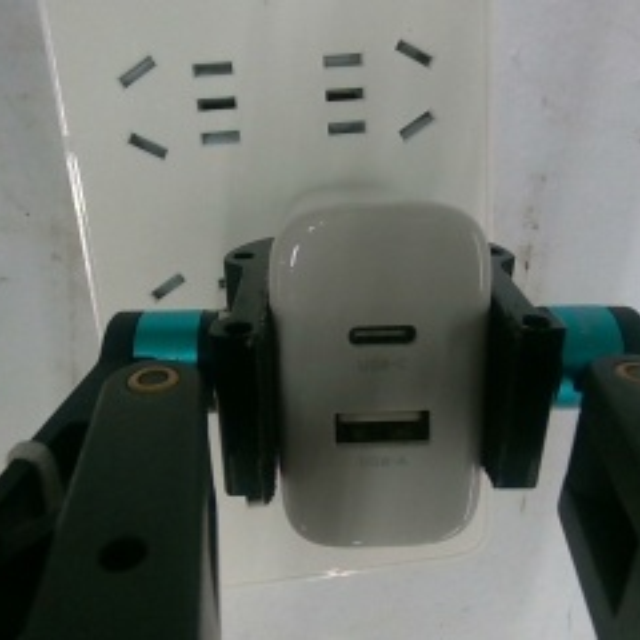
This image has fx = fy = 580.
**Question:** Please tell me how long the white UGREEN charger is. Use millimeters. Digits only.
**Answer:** 55

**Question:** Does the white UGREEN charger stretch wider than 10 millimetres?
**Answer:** Yes.

